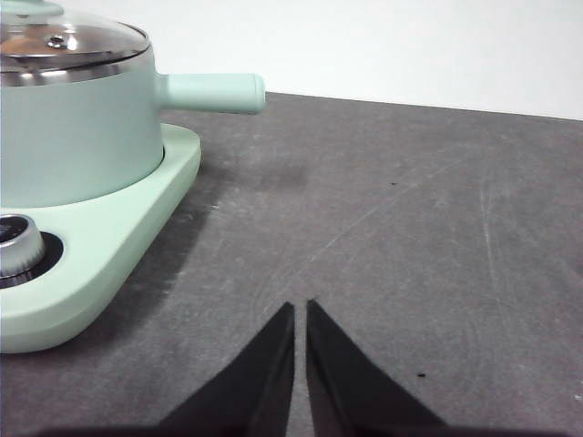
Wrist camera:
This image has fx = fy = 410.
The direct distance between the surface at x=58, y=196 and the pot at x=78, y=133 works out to 4.5 centimeters.
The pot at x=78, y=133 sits 25.8 centimeters from the camera.
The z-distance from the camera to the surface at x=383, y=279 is 31.8 centimeters.
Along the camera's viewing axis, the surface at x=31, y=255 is 22.0 centimeters out.
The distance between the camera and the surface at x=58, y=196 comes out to 27.1 centimeters.
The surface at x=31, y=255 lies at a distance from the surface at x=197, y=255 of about 12.3 centimeters.
